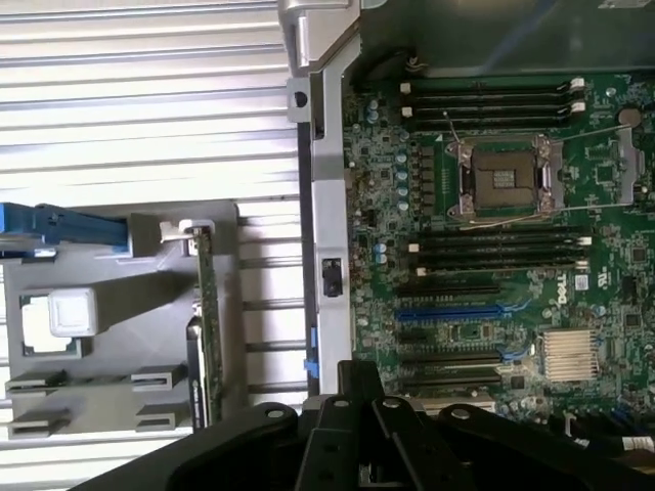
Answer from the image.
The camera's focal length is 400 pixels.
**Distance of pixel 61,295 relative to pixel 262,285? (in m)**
0.176

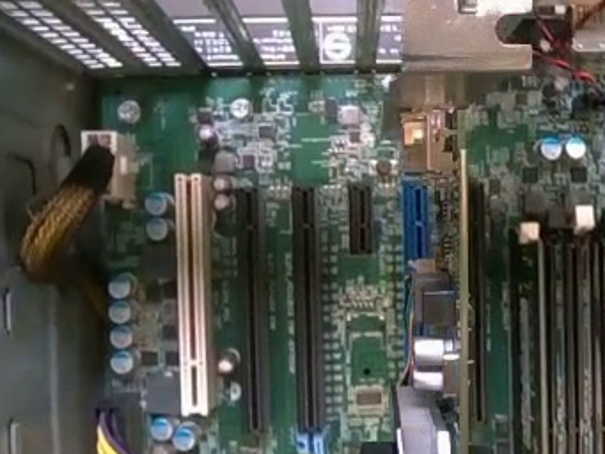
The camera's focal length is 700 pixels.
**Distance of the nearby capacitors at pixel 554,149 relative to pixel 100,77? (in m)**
0.169

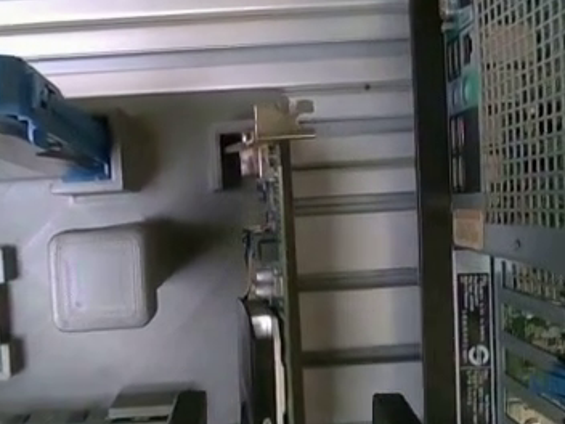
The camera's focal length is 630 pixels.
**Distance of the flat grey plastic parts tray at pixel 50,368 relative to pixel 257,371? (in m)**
0.127

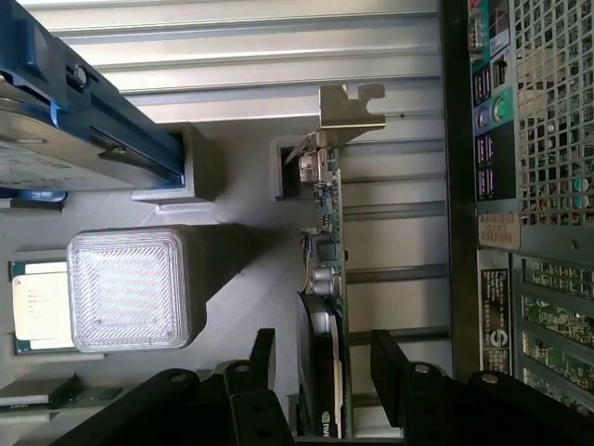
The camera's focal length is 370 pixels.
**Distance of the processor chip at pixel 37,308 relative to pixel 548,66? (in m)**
0.280

